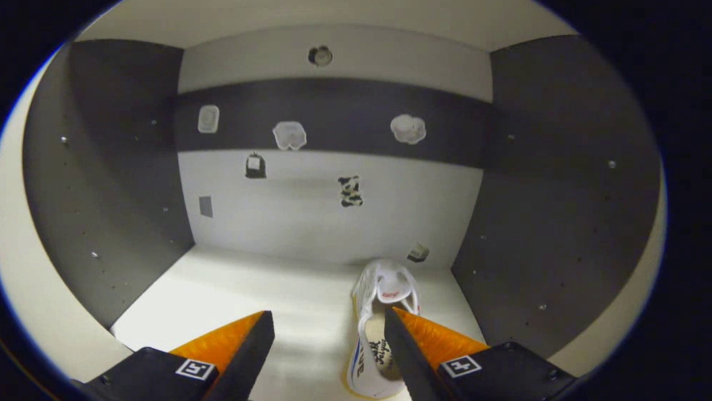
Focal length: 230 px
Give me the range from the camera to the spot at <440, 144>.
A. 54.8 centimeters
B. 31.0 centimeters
B
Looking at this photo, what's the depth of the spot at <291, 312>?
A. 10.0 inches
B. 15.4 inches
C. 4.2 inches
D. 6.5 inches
A
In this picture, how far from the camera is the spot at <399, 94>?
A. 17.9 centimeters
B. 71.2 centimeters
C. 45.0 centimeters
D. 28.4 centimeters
D
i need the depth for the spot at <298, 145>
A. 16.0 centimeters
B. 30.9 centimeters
B
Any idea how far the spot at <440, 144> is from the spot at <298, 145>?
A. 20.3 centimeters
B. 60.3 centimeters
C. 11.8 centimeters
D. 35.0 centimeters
A
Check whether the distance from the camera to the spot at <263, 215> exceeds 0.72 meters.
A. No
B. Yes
A
